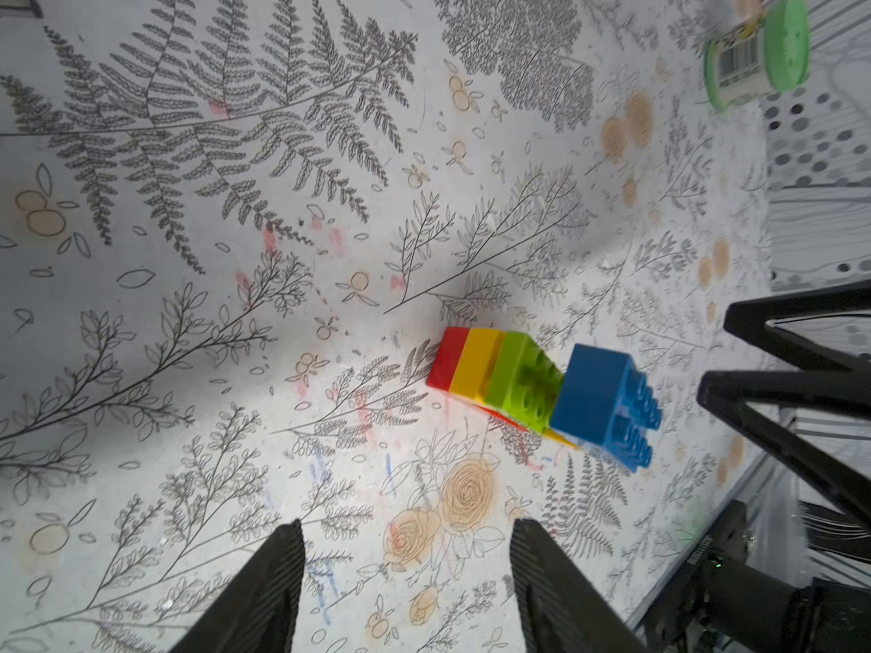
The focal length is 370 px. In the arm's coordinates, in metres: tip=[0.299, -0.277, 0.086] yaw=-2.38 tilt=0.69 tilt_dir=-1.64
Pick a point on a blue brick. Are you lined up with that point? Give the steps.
Blue brick: pixel (607, 409)
Spot straight below the gripper: (311, 449)
Error right in the image ≈ 0.074 m
Error up in the image ≈ 0.024 m
Image right, in the arm's axes = (cos(yaw), sin(yaw)) = (cos(-2.38), sin(-2.38)) = (-0.724, -0.690)
Image up, in the arm's axes = (-sin(yaw), cos(yaw)) = (0.690, -0.724)
Move = error right * image right + error up * image up = 0.074 * (-0.724, -0.690) + 0.024 * (0.690, -0.724) = (-0.037, -0.068) m
Target = tip + move = (0.299, -0.277) + (-0.037, -0.068) = (0.262, -0.345) m
Distance to move = sqrt((-0.037)^2 + (-0.068)^2) = 0.077 m
Lined up (within 0.02 m)? 0.077 >= 0.02, so no
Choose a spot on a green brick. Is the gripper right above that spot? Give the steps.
Green brick: pixel (527, 377)
Spot straight below the gripper: (311, 449)
Error right in the image ≈ 0.075 m
Error up in the image ≈ 0.031 m
Image right, in the arm's axes = (cos(yaw), sin(yaw)) = (cos(-2.38), sin(-2.38)) = (-0.724, -0.690)
Image up, in the arm's axes = (-sin(yaw), cos(yaw)) = (0.690, -0.724)
Move = error right * image right + error up * image up = 0.075 * (-0.724, -0.690) + 0.031 * (0.690, -0.724) = (-0.033, -0.074) m
Target = tip + move = (0.299, -0.277) + (-0.033, -0.074) = (0.266, -0.351) m
Distance to move = sqrt((-0.033)^2 + (-0.074)^2) = 0.081 m
Lined up (within 0.02 m)? 0.081 >= 0.02, so no
